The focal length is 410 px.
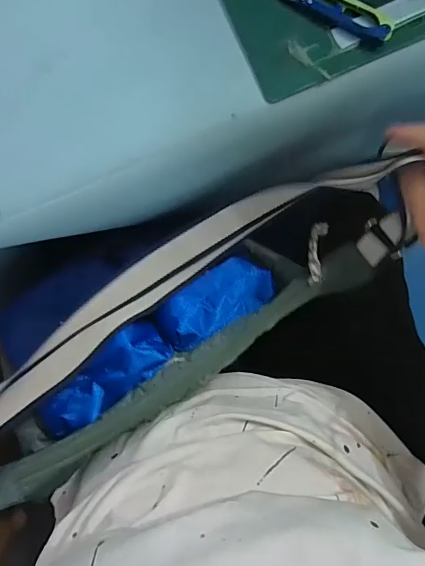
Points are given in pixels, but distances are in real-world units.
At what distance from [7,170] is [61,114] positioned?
0.070m

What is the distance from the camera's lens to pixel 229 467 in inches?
12.75

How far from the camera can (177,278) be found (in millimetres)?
434

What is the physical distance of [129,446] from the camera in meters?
0.393

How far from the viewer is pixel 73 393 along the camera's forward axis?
40.1cm

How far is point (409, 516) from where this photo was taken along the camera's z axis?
14.49 inches

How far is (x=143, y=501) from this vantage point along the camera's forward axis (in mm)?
309

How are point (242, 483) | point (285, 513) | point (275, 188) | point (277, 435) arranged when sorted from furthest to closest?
point (275, 188), point (277, 435), point (242, 483), point (285, 513)

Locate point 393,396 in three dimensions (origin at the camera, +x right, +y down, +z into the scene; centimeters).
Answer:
(24.2, 15.2, 52.7)

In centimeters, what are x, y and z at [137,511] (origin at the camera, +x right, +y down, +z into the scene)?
(-5.5, 16.9, 30.1)

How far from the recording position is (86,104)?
38.0cm

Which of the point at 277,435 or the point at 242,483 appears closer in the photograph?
the point at 242,483

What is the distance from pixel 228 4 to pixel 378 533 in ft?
1.318

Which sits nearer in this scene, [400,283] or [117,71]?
[117,71]

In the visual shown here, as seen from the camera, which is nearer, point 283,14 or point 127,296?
point 283,14

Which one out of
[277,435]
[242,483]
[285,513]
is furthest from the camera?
[277,435]

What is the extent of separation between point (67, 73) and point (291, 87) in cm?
19.8

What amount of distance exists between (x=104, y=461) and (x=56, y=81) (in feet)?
1.161

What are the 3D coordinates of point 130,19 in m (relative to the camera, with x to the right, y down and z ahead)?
(-0.071, -0.230, 0.360)

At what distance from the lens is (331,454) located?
14.44 inches

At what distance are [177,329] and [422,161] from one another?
0.265 metres

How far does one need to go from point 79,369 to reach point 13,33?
30.1 cm

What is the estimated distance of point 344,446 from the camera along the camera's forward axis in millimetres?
384
